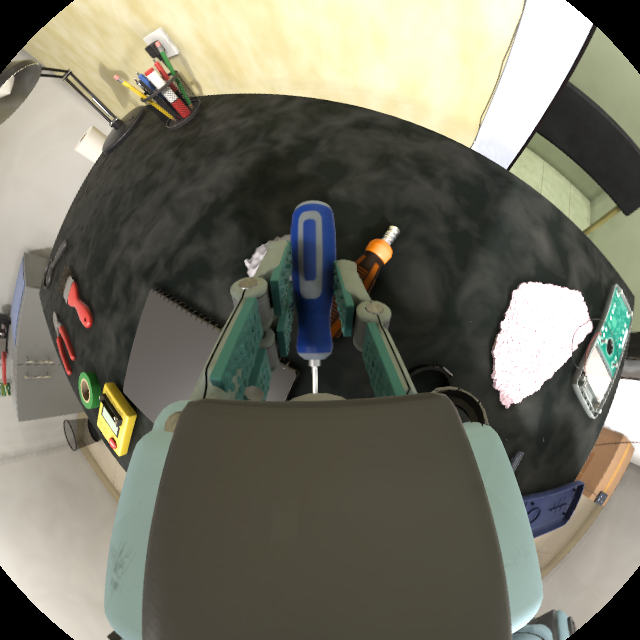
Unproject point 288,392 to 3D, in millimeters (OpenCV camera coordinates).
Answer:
(-27, 63, 204)

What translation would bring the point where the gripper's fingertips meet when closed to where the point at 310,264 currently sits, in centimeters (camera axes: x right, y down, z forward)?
(-0.2, -1.5, 0.5)

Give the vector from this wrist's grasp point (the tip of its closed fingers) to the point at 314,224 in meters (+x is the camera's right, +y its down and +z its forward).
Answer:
(0.000, -0.040, 0.006)

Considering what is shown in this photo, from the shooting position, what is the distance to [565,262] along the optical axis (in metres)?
0.173

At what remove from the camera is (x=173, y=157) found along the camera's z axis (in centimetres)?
28.6

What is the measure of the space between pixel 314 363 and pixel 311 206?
0.096 m

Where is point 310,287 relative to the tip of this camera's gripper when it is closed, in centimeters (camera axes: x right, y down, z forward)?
(-0.2, -0.1, 0.5)

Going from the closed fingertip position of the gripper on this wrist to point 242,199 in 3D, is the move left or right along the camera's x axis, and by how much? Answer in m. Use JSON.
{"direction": "left", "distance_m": 0.085}

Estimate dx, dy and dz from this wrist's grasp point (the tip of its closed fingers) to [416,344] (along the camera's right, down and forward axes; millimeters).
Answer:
(88, 38, 68)

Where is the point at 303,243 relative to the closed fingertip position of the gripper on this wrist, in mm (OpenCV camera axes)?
(-6, -28, 7)

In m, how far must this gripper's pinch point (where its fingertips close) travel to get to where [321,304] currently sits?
0.012

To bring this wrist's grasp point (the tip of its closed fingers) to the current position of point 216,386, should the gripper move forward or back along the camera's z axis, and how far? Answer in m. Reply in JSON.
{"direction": "back", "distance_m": 0.074}

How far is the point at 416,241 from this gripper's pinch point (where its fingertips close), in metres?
0.134

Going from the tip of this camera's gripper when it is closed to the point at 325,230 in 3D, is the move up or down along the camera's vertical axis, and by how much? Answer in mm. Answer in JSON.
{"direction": "up", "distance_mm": 37}

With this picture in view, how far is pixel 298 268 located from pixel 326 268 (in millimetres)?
16

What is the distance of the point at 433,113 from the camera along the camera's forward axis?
8.44 inches

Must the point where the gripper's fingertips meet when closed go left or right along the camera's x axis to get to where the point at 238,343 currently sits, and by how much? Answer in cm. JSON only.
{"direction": "left", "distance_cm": 2.0}

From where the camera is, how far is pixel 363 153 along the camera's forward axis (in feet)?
0.743

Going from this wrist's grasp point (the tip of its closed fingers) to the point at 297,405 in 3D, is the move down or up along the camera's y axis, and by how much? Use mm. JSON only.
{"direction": "down", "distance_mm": 25}
